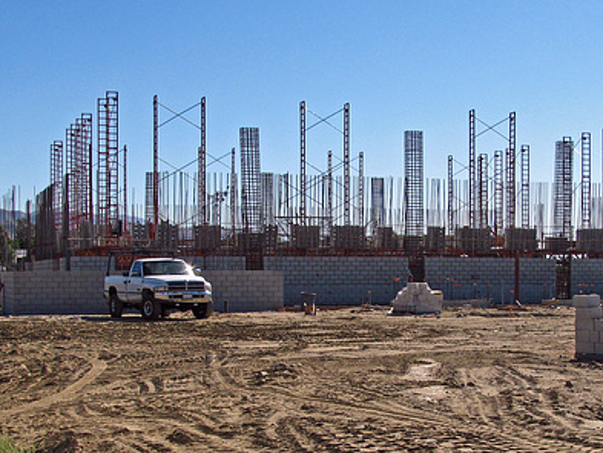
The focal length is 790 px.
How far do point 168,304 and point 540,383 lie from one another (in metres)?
13.5

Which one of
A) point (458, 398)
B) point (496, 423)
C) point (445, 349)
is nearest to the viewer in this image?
point (496, 423)

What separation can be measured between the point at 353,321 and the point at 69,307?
966 centimetres

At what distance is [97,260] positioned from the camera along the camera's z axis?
2848 cm

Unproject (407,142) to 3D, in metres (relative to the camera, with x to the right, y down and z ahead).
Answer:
(4.55, -3.62, 33.87)

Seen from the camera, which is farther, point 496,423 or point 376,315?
point 376,315

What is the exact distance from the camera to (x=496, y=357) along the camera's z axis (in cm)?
1342

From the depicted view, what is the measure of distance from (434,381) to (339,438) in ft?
12.2

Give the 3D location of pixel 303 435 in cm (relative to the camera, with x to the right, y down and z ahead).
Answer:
(2, 192, 730)

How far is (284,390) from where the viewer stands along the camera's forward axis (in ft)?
32.0

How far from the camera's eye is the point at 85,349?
14.8 metres

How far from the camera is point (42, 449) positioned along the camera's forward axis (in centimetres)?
696

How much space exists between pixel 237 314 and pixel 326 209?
1125 centimetres

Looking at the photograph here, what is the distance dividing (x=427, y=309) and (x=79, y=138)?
17.1 m

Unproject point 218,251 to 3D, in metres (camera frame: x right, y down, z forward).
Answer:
(-3.33, 0.99, 32.05)

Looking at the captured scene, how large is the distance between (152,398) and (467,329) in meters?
11.6

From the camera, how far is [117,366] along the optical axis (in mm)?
12458

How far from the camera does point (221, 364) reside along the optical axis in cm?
1242

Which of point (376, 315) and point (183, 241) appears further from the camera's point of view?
point (183, 241)

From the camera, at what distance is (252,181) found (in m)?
33.0

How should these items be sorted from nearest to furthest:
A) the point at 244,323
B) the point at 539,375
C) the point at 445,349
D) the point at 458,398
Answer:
the point at 458,398 < the point at 539,375 < the point at 445,349 < the point at 244,323

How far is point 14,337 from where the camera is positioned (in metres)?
17.4

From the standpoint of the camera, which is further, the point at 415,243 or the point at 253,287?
the point at 415,243
